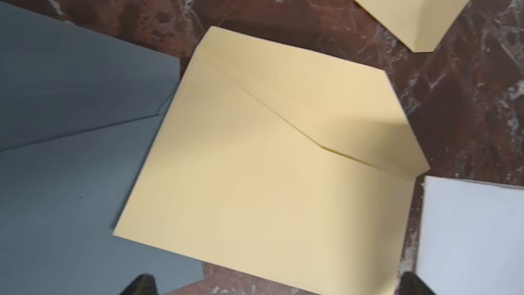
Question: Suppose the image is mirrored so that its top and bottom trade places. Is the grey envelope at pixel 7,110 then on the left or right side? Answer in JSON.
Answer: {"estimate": "left"}

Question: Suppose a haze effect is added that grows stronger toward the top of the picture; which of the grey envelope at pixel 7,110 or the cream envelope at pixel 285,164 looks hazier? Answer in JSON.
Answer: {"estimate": "the grey envelope"}

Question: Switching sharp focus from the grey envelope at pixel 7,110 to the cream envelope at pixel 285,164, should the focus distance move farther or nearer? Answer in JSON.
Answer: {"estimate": "farther"}

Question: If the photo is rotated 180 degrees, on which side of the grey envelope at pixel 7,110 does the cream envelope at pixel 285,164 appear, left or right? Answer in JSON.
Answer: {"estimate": "left"}

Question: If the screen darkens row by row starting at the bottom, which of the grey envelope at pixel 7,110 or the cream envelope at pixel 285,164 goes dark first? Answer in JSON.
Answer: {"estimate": "the cream envelope"}

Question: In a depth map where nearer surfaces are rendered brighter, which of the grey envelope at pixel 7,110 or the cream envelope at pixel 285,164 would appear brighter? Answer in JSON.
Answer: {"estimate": "the grey envelope"}

